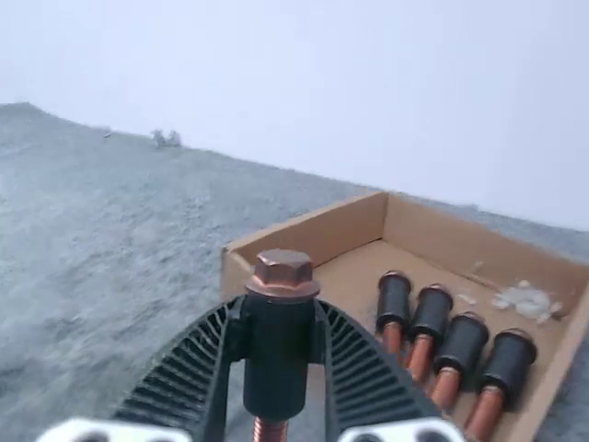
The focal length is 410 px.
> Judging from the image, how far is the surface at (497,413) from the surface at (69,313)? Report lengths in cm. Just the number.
21.6
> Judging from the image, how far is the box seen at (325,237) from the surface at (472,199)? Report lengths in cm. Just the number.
21.0
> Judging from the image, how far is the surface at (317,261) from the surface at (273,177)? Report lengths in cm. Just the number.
19.1
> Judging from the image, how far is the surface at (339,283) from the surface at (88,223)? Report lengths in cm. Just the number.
19.9
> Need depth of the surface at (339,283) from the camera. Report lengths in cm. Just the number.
26.8
